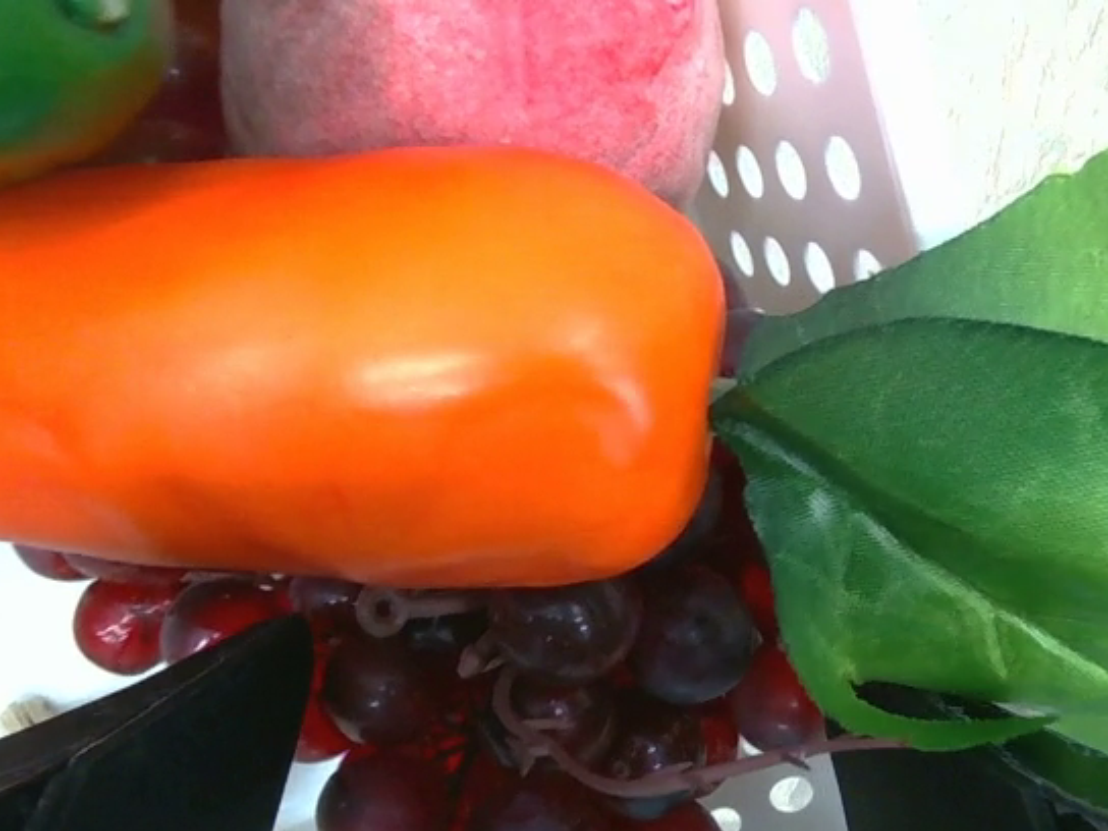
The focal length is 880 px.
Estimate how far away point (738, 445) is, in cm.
9.5
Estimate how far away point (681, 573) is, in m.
0.118
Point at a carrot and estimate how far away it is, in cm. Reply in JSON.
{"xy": [241, 367], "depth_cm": 7.9}
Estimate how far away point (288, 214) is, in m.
0.083
